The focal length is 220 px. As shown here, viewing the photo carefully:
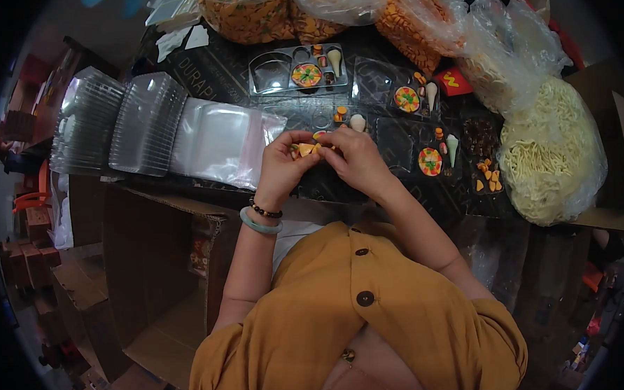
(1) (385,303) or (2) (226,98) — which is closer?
(1) (385,303)

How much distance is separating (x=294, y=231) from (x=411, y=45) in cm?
50.9

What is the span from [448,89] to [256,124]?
16.72 inches

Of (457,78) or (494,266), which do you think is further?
(494,266)

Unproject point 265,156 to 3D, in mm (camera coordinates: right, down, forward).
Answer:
(-67, -56, 308)

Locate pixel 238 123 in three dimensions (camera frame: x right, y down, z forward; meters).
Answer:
(-0.147, -0.144, 0.398)

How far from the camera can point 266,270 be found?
13.11 inches

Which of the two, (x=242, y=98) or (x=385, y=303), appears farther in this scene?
(x=242, y=98)

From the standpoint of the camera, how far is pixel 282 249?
1.579 ft

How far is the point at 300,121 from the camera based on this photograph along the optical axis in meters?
0.395

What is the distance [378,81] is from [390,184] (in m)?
0.247

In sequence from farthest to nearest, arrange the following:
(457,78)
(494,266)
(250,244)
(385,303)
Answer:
1. (494,266)
2. (457,78)
3. (250,244)
4. (385,303)

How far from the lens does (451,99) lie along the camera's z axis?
0.386 metres

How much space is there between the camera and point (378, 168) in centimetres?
29.1

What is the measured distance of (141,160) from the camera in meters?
0.304

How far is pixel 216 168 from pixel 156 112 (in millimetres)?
175

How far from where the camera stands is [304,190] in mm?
401

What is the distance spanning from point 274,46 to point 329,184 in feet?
1.109

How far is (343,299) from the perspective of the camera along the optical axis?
21.9cm

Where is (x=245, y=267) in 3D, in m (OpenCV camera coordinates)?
(-0.106, 0.114, 0.315)

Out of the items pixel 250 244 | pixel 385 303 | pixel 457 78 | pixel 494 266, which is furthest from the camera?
pixel 494 266

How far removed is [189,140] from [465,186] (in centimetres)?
60.7

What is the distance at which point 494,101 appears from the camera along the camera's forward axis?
0.341 meters
